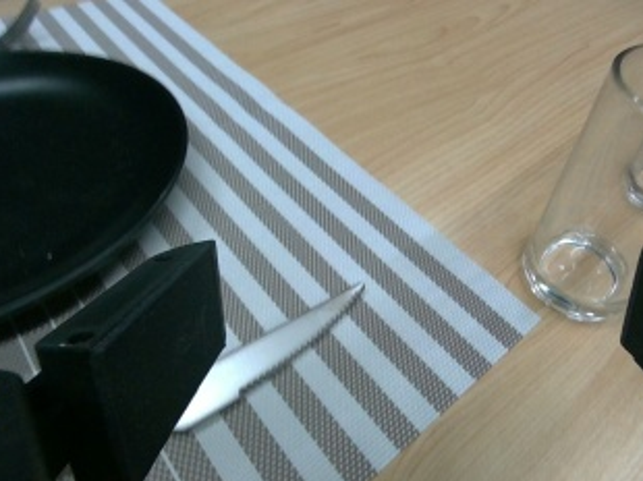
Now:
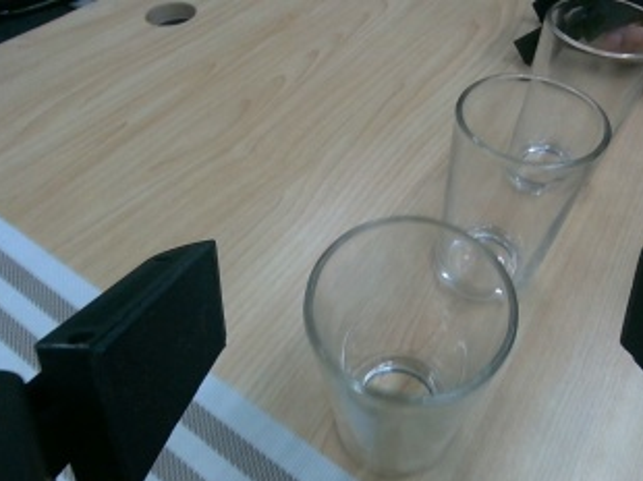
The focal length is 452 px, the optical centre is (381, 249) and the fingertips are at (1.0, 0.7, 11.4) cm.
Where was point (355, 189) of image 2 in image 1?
[541, 111]
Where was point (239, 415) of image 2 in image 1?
[433, 243]
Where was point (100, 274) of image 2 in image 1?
[316, 119]
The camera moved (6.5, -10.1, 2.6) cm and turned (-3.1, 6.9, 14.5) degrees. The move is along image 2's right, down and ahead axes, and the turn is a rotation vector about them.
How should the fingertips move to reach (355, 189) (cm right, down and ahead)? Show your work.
In image 1: (541, 111)
Lens distortion: small
Corrected for the turn = (541, 111) rotated by (3.1, -6.9, -14.5) degrees = (443, 60)
Parallax in y = 60 - 189 = -129 px
Pixels from centre = 60 - 249 = -189 px
Depth = (focal length * move down - pixels from centre * move ahead) / parallax = (452 * (-10.1) - (-189) * 2.6) / (-129) = (-4565.2 - (-491.4)) / (-129) = -4073.8 / (-129) = 31.6 cm
Right of the camera = (x - centre x) * depth / focal length = (355 - 381) * 31.6 / 452 = -1.8 cm
Down from the camera = (y - centre y) * depth / focal length = (189 - 249) * 31.6 / 452 = -4.2 cm
From the fingertips = (right, down, depth) - fingertips = (-1.8, -4.2, 31.6) - (1.0, 0.7, 11.4) = (-2.8, -4.9, 20.2) cm
Is that point where the fingertips would close? no
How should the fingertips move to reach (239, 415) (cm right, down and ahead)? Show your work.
In image 1: (433, 243)
Lens distortion: small
Corrected for the turn = (433, 243) rotated by (3.1, -6.9, -14.5) degrees = (373, 213)
Parallax in y = 213 - 415 = -202 px
Pixels from centre = 213 - 249 = -36 px
Depth = (focal length * move down - pixels from centre * move ahead) / parallax = (452 * (-10.1) - (-36) * 2.6) / (-202) = (-4565.2 - (-93.6)) / (-202) = -4471.6 / (-202) = 22.1 cm
Right of the camera = (x - centre x) * depth / focal length = (239 - 381) * 22.1 / 452 = -6.9 cm
Down from the camera = (y - centre y) * depth / focal length = (415 - 249) * 22.1 / 452 = 8.1 cm
From the fingertips = (right, down, depth) - fingertips = (-6.9, 8.1, 22.1) - (1.0, 0.7, 11.4) = (-7.9, 7.4, 10.7) cm
Is that point where the fingertips would close? no
